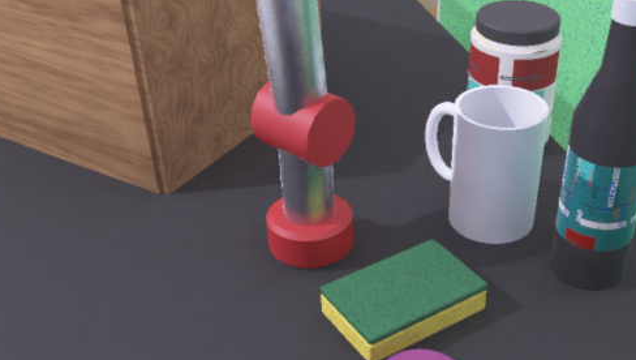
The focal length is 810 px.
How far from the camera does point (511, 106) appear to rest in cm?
68.6

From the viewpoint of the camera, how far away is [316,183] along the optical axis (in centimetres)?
63.6

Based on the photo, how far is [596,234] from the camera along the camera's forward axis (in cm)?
59.5

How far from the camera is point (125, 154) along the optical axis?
76.7cm

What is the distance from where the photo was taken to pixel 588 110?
0.560m

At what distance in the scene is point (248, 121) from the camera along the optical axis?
2.766ft

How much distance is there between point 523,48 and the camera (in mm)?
731

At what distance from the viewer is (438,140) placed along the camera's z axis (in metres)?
0.828

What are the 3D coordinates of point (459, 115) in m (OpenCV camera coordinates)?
(0.112, -0.051, 0.644)

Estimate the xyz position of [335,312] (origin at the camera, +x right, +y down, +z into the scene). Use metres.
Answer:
(0.013, 0.097, 0.595)
